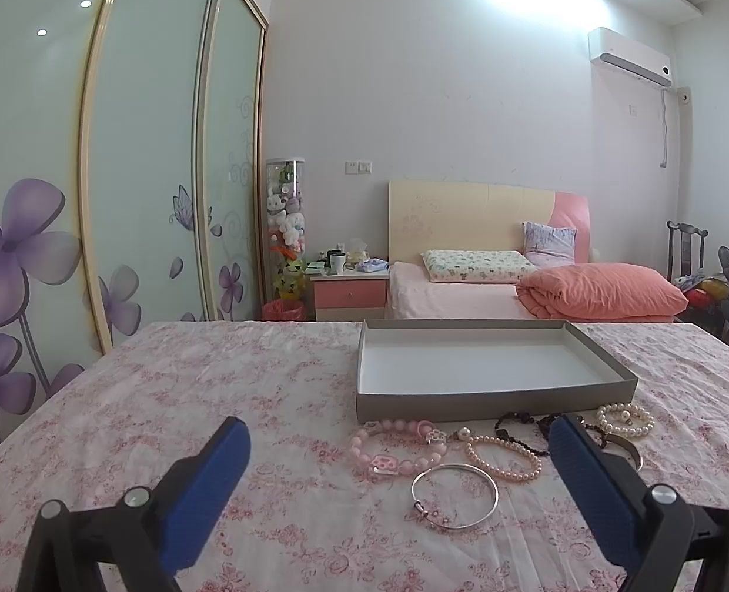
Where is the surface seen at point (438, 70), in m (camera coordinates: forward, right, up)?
(2.106, 0.463, 1.570)

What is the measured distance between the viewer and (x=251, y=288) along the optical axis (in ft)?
7.477

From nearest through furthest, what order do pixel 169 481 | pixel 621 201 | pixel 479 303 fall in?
1. pixel 169 481
2. pixel 479 303
3. pixel 621 201

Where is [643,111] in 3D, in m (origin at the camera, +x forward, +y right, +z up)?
(2.064, 2.276, 1.635)

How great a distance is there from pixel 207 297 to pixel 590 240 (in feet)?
8.689

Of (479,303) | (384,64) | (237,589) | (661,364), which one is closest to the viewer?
(237,589)

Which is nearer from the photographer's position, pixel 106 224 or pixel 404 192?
pixel 106 224

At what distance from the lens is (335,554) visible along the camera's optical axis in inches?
7.67

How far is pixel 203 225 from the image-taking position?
5.116ft

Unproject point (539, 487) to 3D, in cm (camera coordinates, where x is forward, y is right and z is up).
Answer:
(23.9, 14.0, -15.5)

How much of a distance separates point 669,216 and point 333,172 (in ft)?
9.437

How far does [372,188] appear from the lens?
235.0cm

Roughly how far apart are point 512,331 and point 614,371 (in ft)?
0.584

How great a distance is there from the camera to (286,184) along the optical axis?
215.8 centimetres

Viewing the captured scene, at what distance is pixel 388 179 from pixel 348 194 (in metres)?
0.288

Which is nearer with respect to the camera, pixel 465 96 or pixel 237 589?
pixel 237 589

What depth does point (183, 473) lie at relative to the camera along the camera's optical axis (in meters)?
0.076

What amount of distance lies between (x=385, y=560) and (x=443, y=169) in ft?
7.896

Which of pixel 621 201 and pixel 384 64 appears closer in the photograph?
pixel 384 64

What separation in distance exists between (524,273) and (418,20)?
6.309ft

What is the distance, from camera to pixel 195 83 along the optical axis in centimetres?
133.2

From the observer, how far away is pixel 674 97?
198.5 centimetres

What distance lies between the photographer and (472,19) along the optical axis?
1.969 meters
